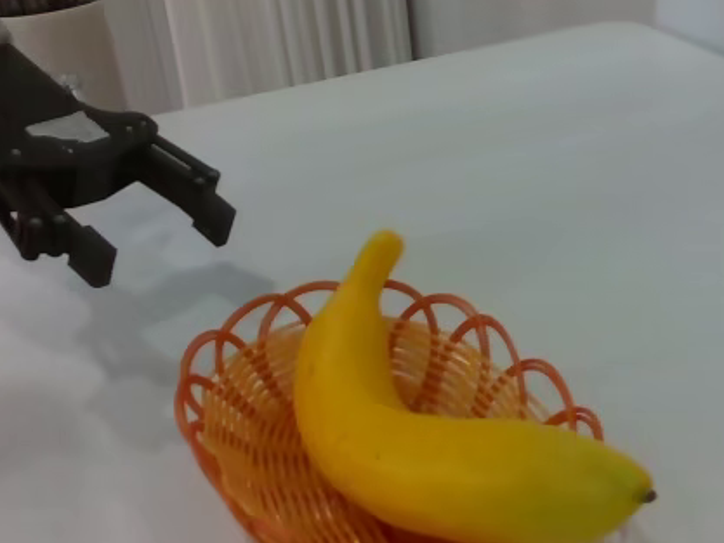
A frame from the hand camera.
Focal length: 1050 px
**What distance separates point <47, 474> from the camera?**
Around 15.9 in

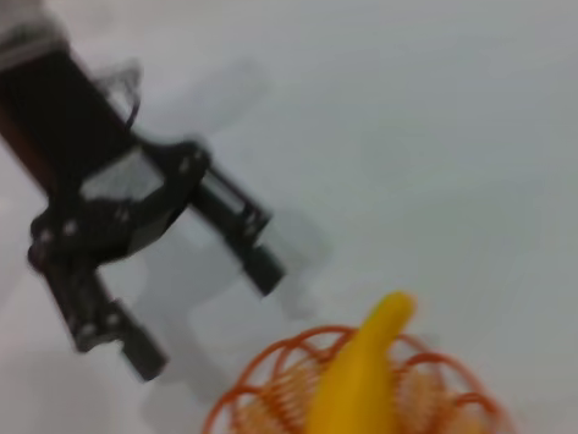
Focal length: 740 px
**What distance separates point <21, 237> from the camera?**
Around 17.6 in

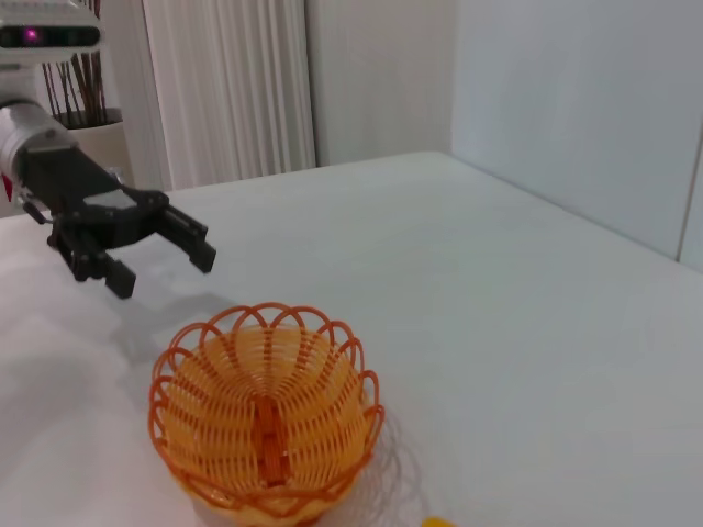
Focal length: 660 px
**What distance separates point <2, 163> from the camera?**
Around 18.2 in

